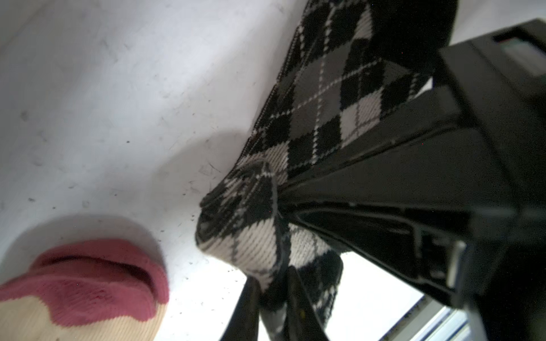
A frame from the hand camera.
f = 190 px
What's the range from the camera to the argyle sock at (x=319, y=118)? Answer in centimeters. 11.5 centimeters
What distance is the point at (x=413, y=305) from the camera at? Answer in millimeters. 182 millimeters
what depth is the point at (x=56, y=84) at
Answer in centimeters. 9.3 centimeters
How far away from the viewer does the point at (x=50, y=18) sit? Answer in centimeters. 8.7 centimeters
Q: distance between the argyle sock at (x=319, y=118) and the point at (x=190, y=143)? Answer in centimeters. 7.7 centimeters
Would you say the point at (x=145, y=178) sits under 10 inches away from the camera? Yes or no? Yes
